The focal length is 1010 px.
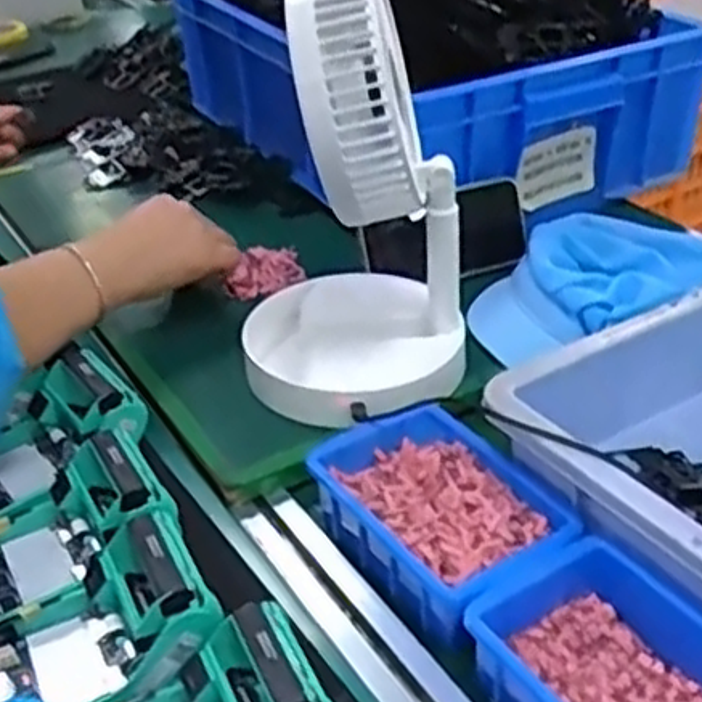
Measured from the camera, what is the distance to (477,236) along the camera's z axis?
83.0cm

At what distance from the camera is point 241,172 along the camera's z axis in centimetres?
97.8

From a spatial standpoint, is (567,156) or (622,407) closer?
(622,407)

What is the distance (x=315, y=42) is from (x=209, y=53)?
57.7 centimetres

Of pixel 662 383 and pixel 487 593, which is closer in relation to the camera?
pixel 487 593

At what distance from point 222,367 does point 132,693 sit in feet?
0.93

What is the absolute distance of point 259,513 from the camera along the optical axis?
0.62 m

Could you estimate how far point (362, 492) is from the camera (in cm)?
59.0

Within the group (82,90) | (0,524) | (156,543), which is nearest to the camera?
(156,543)

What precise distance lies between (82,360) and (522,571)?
0.30 m

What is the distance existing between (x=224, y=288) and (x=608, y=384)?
1.046 feet

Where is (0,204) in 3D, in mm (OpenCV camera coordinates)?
(-392, -164, 1122)

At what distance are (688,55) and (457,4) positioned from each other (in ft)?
0.67

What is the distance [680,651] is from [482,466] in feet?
0.47

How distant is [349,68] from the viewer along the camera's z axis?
0.54m

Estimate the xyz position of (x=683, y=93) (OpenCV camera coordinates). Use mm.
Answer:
(289, -224, 865)

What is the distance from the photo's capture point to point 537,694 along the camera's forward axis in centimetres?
48.2

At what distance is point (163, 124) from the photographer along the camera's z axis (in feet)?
3.56

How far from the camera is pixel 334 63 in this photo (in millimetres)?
529

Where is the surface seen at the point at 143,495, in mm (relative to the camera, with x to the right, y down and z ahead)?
(-110, 77, 538)

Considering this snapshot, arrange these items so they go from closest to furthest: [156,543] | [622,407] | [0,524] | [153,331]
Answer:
[156,543] < [0,524] < [622,407] < [153,331]

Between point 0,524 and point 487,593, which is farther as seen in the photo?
point 0,524

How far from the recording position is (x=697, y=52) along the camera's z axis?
2.776ft
